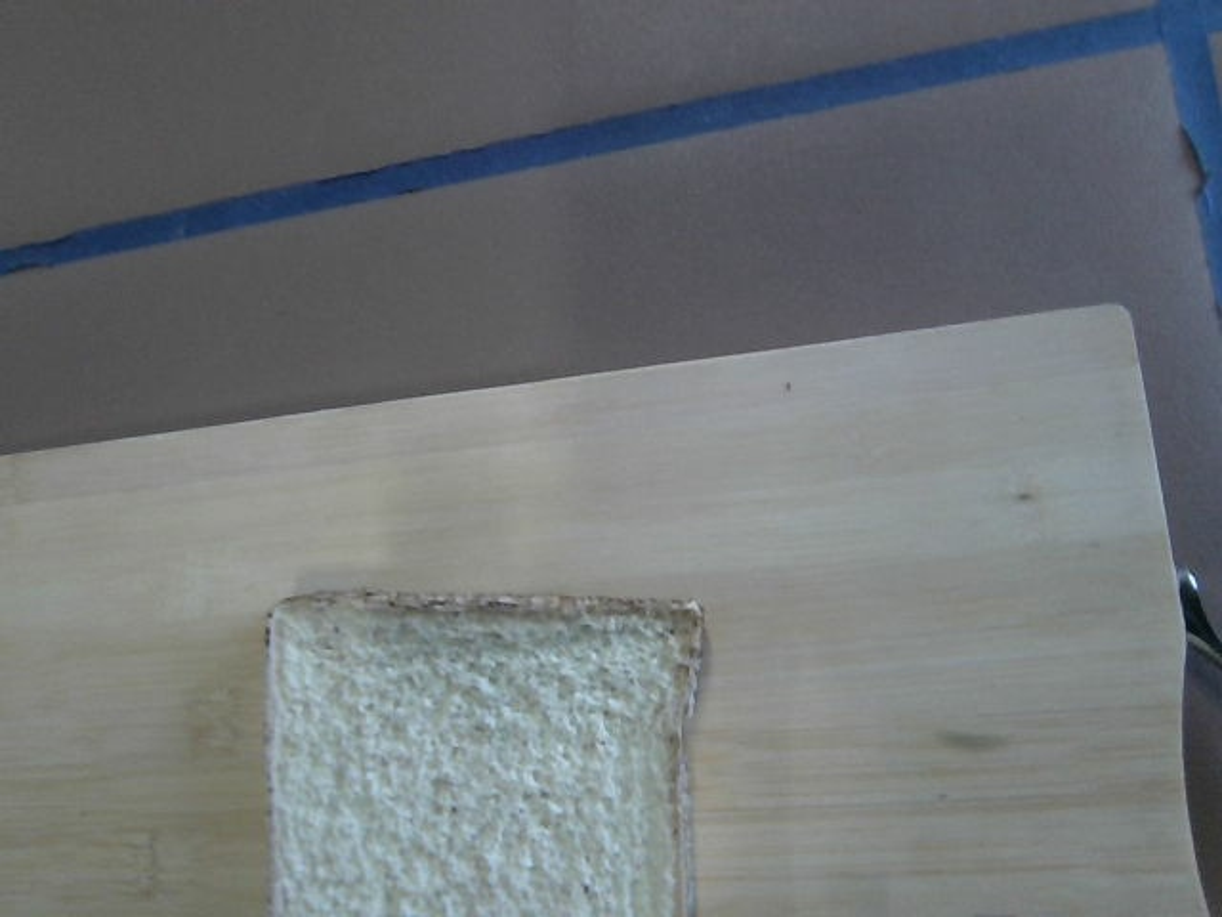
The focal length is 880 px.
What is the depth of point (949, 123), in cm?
23.6
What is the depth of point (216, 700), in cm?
24.3
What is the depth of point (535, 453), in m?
0.234
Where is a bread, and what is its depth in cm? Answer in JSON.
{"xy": [440, 763], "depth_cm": 22.1}
